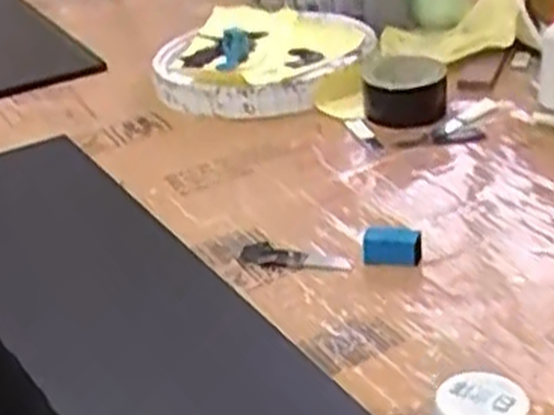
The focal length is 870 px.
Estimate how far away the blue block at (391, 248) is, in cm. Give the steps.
Edge pixels: (361, 245), (421, 245)
Physical span ≈ 5.0 cm
Span in the image = 421 − 361 = 60 px
Distance = focal length × physical span / span in the image = 870 × 5.0 / 60 = 72.5 cm
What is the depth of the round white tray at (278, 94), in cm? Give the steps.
Edge pixels: (151, 82), (375, 48)
Physical span ≈ 28.1 cm
Span in the image = √((375 − 151)² + (82 − 48)²) = 227 px
Distance = focal length × physical span / span in the image = 870 × 28.1 / 227 = 107.7 cm
